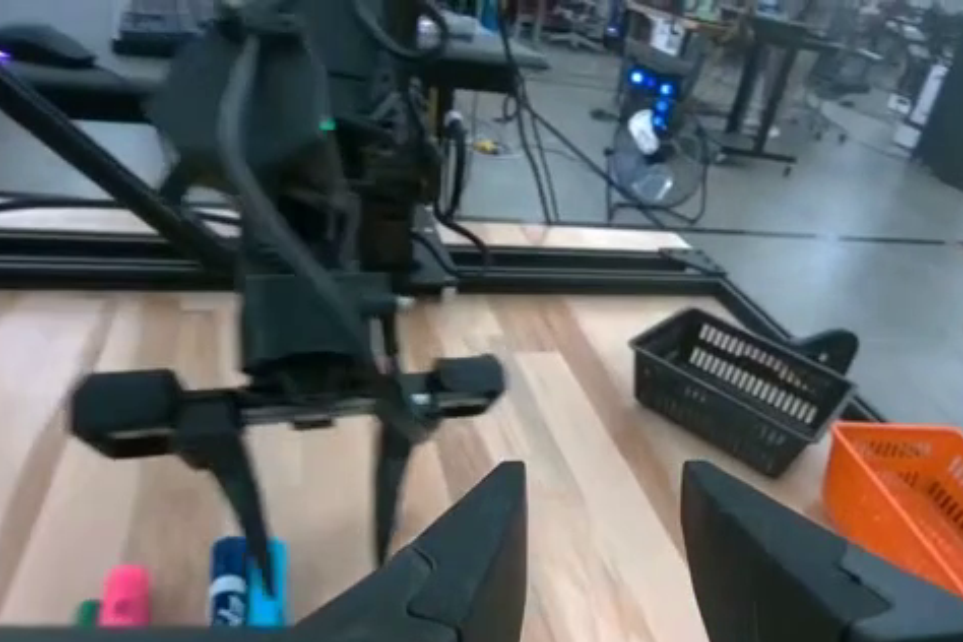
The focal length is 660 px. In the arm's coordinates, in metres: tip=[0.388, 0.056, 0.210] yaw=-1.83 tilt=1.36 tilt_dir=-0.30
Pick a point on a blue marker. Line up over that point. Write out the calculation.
Blue marker: at (228, 588)
Going straight down, the gripper lands: below the picture
Offset right in the picture: about -0.118 m
Offset up in the picture: about 0.125 m
Picture right, in the arm's axes = (cos(yaw), sin(yaw)) = (cos(-1.83), sin(-1.83)) = (-0.256, -0.967)
Picture up, in the arm's axes = (-sin(yaw), cos(yaw)) = (0.967, -0.256)
Move = offset right * picture right + offset up * picture up = -0.118 * (-0.256, -0.967) + 0.125 * (0.967, -0.256) = (0.151, 0.082) m
New position = tip + move = (0.388, 0.056) + (0.151, 0.082) = (0.539, 0.138) m
Length of the move = sqrt(0.151^2 + 0.082^2) = 0.172 m
Lined up before the move (within 0.02 m)? 0.172 >= 0.02, so no
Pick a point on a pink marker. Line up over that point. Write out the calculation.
Pink marker: at (124, 600)
Going straight down, the gripper lands: below the picture
Offset right in the picture: about -0.160 m
Offset up in the picture: about 0.114 m
Picture right, in the arm's axes = (cos(yaw), sin(yaw)) = (cos(-1.83), sin(-1.83)) = (-0.256, -0.967)
Picture up, in the arm's axes = (-sin(yaw), cos(yaw)) = (0.967, -0.256)
Move = offset right * picture right + offset up * picture up = -0.160 * (-0.256, -0.967) + 0.114 * (0.967, -0.256) = (0.151, 0.126) m
New position = tip + move = (0.388, 0.056) + (0.151, 0.126) = (0.539, 0.182) m
Length of the move = sqrt(0.151^2 + 0.126^2) = 0.197 m
Lined up before the move (within 0.02 m)? 0.197 >= 0.02, so no
